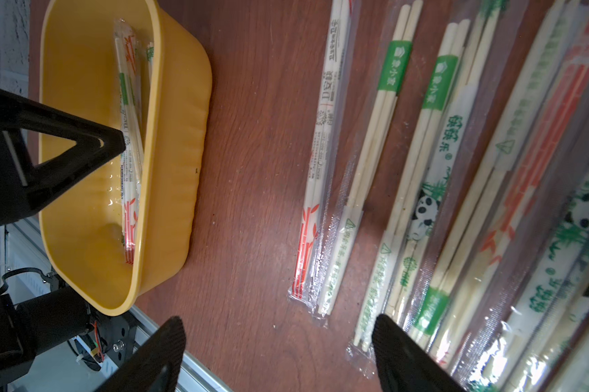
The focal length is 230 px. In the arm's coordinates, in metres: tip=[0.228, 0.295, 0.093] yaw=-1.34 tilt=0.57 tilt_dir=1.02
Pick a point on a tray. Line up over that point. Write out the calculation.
Tray: pixel (176, 140)
Going straight down, the gripper lands at: (329, 268)
Offset right in the picture ≈ -0.112 m
Offset up in the picture ≈ 0.088 m
Picture right, in the arm's axes = (cos(yaw), sin(yaw)) = (cos(-1.34), sin(-1.34)) = (0.229, -0.973)
Picture up, in the arm's axes = (-sin(yaw), cos(yaw)) = (0.973, 0.229)
Move = offset right × picture right + offset up × picture up = -0.112 × (0.229, -0.973) + 0.088 × (0.973, 0.229) = (0.060, 0.129) m
New position = tip + move = (0.228, 0.295) + (0.060, 0.129) = (0.288, 0.424) m
Distance to move = √(0.060² + 0.129²) = 0.142 m
Already lined up (within 0.02 m)? 0.142 ≥ 0.02, so no
